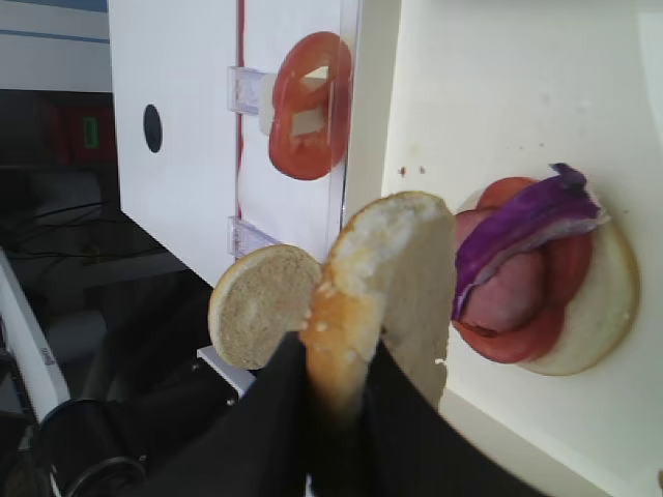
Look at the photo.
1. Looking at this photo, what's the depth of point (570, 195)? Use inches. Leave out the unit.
7.9
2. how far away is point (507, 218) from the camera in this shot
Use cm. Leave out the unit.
21.5
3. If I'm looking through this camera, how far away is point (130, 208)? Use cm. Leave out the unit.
72.7
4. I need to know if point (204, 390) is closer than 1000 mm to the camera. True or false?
true
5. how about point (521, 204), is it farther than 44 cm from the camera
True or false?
false
